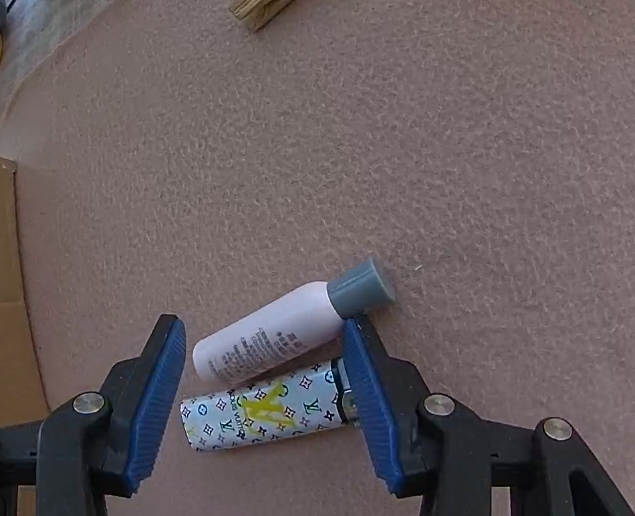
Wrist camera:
Of the pink bottle at (280, 335) and pixel (107, 397), which is a longer way from the camera?
=> the pink bottle at (280, 335)
Of the patterned lighter at (261, 412) and pixel (423, 446), which is a longer way from the camera?
=> the patterned lighter at (261, 412)
Of pixel (525, 63) and pixel (179, 460), which is a longer way from the camera?
=> pixel (179, 460)
Of pixel (207, 201) and pixel (400, 219), which is a longer way from the camera?
=> pixel (207, 201)
350 millimeters — is pixel (115, 297) closer than that to the camera? True or false?
=> true
What's the straight distance from pixel (207, 201) over to the pink bottle at (280, 335)?
=> 65 millimeters
